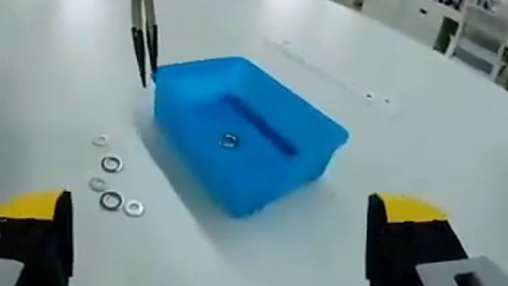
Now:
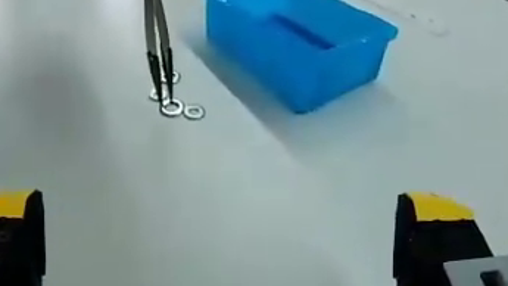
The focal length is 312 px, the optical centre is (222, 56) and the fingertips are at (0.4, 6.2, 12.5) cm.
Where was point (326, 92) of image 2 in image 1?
[267, 194]
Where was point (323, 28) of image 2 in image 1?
[274, 118]
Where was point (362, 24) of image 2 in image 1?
[314, 125]
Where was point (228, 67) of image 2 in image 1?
[172, 157]
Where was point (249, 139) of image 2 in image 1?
[185, 244]
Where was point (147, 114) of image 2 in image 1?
[88, 202]
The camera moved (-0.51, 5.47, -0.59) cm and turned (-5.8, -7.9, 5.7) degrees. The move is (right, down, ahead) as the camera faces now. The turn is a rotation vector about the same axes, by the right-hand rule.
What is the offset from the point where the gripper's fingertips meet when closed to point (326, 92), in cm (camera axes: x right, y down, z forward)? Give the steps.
In image 1: (267, 194)
Lens distortion: too large to triangulate
Depth ~ 22.9 cm
Right of the camera ~ 8.0 cm
Down from the camera ~ 2.7 cm
From the fingertips = (right, down, depth) - fingertips = (8.0, 2.7, 22.9) - (0.4, 6.2, 12.5) = (7.6, -3.5, 10.4) cm
If I closed now, would that point be between the fingertips? no
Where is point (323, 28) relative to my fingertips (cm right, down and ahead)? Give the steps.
In image 1: (274, 118)
Lens distortion: small
Without the rotation = (274, 118) rotated by (5.8, 7.9, -5.7) degrees = (323, 80)
Parallax in y = 80 - 28 = 52 px
Pixels from centre = 80 - 56 = 24 px
Depth = (focal length * move down - pixels from centre * move ahead) / parallax = (312 * 5.47 - 24 * (-0.59)) / 52 = (1706.64 - (-14.16)) / 52 = 1720.8 / 52 = 33.1 cm
Right of the camera ~ 11.2 cm
Down from the camera ~ -3.0 cm
From the fingertips = (right, down, depth) - fingertips = (11.2, -3.0, 33.1) - (0.4, 6.2, 12.5) = (10.8, -9.2, 20.6) cm
If I closed now, would that point be between the fingertips? no
